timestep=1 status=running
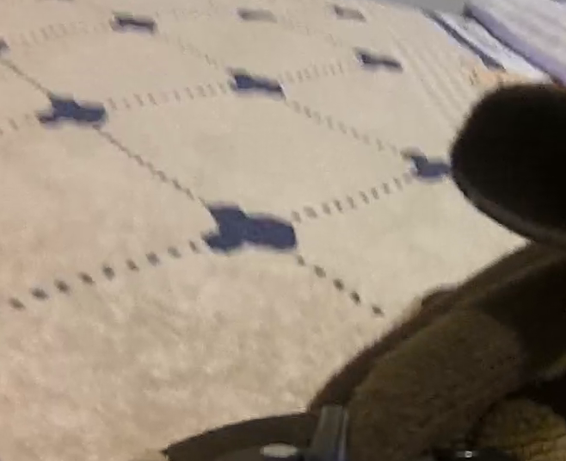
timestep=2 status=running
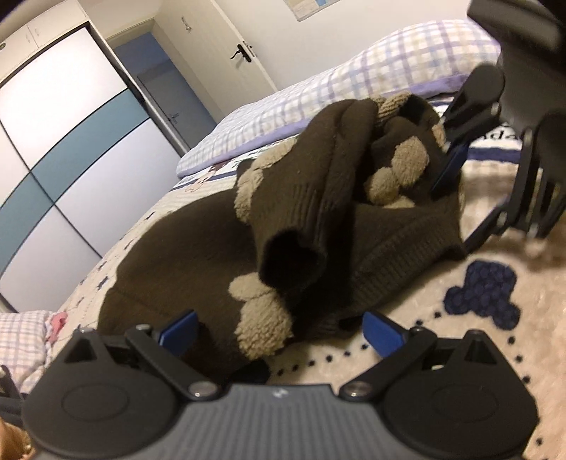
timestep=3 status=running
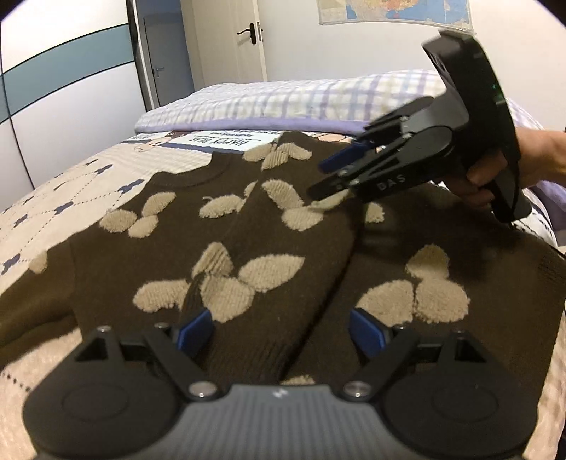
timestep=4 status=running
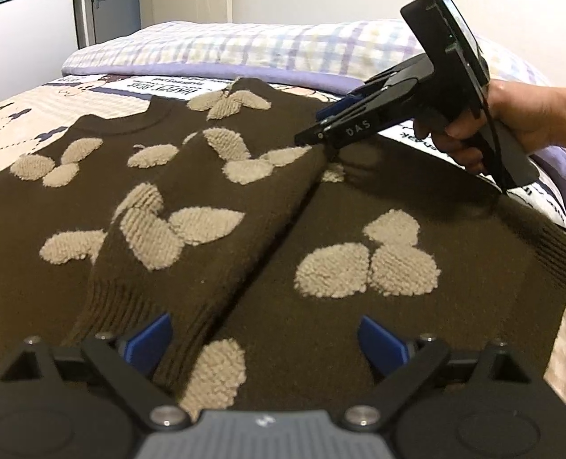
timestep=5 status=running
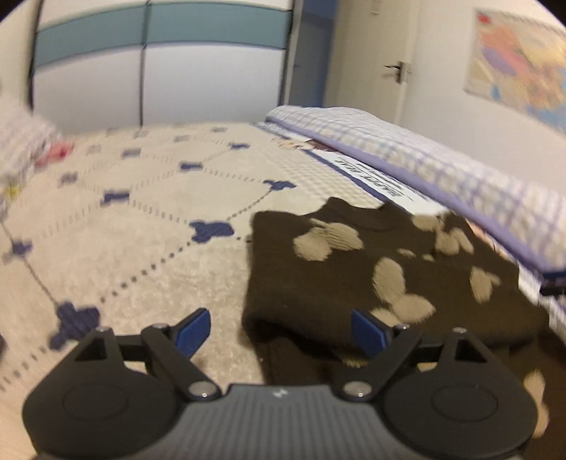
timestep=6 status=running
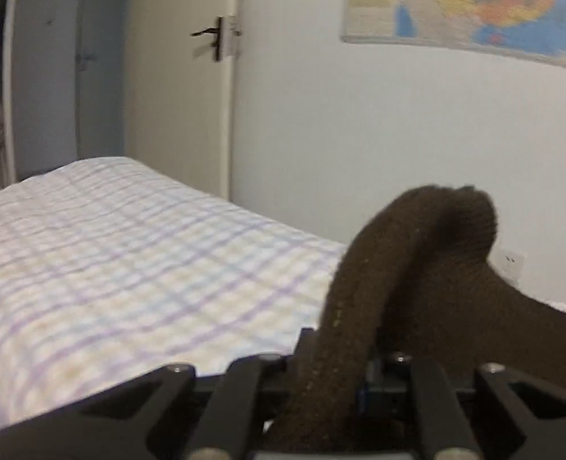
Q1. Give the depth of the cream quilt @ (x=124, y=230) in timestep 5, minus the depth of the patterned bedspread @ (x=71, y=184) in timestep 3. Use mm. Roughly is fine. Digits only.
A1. -281

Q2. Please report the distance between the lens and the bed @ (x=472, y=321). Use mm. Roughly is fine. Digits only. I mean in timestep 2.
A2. 130

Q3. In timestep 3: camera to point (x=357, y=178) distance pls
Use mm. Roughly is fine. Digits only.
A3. 187

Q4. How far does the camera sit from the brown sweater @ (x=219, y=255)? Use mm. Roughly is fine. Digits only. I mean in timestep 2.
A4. 201

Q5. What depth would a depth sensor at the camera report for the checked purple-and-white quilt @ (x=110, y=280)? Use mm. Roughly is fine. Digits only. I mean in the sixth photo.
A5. 556

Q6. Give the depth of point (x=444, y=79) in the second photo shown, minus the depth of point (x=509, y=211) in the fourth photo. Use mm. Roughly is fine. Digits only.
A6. 114

